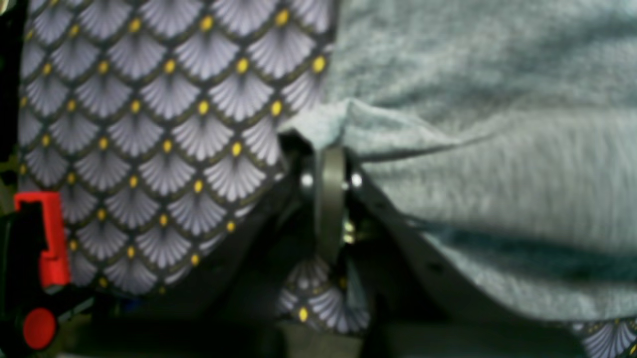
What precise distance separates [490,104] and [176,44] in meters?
0.150

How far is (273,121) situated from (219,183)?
0.141ft

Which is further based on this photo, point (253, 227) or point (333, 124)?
point (333, 124)

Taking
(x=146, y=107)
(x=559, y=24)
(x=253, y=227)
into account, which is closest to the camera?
(x=253, y=227)

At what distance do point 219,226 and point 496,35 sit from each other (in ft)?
0.498

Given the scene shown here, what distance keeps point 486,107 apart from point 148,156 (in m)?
0.165

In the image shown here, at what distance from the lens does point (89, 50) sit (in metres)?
0.146

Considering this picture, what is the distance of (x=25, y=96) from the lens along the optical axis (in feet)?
0.515

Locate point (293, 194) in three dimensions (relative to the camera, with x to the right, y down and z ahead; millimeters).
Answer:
(-10, 4, 91)

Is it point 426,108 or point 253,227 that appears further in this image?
point 426,108

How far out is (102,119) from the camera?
0.148m

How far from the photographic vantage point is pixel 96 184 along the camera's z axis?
15.3cm

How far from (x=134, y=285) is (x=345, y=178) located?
0.468 feet

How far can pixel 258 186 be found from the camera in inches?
5.30

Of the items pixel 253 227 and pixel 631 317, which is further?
pixel 631 317

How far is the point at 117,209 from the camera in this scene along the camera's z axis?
152 millimetres

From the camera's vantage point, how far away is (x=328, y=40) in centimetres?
12.2

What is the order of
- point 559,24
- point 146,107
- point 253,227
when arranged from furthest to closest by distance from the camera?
1. point 146,107
2. point 559,24
3. point 253,227

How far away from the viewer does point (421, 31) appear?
11.4 centimetres

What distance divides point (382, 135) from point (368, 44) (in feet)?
0.136

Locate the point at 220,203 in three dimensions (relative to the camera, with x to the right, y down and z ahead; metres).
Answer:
(-0.053, 0.011, 0.139)

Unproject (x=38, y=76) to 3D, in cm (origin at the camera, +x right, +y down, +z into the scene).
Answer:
(-16.7, -6.2, 15.4)

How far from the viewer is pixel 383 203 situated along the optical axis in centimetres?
8.8
